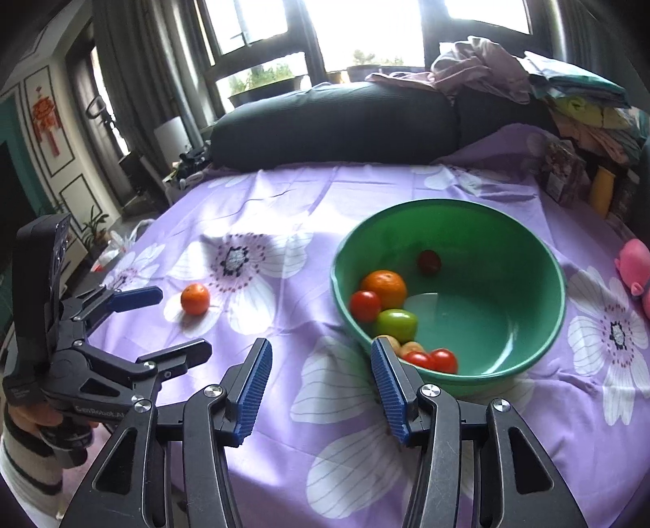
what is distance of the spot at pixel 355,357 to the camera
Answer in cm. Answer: Its depth is about 19.0 cm.
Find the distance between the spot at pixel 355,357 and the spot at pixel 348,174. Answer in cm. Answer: Roughly 43.1 cm.
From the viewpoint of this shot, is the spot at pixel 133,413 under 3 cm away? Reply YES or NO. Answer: NO.
